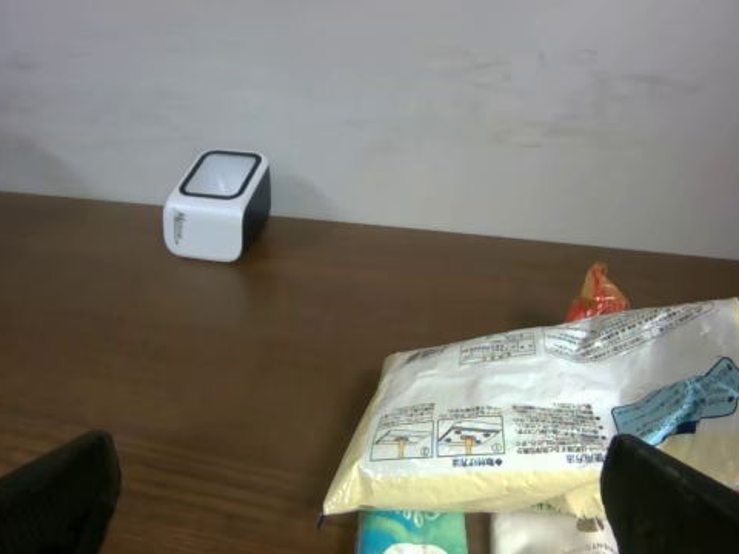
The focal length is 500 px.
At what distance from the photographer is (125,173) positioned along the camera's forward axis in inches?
25.88

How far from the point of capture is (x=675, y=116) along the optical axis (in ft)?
1.710

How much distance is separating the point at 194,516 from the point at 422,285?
0.991 feet

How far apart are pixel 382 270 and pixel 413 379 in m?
0.256

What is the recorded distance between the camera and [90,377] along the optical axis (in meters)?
0.366

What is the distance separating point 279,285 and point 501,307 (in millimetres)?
215

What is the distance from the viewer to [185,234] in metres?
0.522

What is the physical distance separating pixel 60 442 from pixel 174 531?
10.9 centimetres

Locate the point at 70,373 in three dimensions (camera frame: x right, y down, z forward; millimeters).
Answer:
(-225, 72, 368)

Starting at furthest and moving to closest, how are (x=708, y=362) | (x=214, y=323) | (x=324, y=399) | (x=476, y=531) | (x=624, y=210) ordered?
(x=624, y=210), (x=214, y=323), (x=324, y=399), (x=476, y=531), (x=708, y=362)

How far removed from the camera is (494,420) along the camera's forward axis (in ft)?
0.772

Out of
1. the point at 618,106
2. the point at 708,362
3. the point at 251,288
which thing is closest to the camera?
the point at 708,362

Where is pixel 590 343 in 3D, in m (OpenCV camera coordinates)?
(0.115, 0.035, 0.263)

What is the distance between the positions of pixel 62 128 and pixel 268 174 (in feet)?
0.994

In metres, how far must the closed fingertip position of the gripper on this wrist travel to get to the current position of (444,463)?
0.146

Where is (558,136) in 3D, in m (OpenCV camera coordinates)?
(0.207, -0.154, 0.549)

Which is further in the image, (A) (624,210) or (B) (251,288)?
(A) (624,210)

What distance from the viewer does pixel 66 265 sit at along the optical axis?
20.22 inches

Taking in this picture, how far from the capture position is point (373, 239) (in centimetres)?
59.7

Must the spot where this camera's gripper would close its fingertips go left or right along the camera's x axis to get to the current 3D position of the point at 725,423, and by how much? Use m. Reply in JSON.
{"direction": "right", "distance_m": 0.144}

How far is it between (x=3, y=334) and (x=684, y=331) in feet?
1.592

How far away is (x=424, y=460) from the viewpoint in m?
0.231

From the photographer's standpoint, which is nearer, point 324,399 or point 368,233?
point 324,399

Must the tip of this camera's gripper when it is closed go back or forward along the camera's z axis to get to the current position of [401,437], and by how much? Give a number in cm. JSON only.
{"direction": "forward", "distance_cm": 15.0}

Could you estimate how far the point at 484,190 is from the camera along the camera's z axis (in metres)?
0.592

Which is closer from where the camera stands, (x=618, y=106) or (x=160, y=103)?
(x=618, y=106)

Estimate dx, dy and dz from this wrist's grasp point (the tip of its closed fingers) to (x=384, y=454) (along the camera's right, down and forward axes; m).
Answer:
(0.009, 0.051, 0.146)
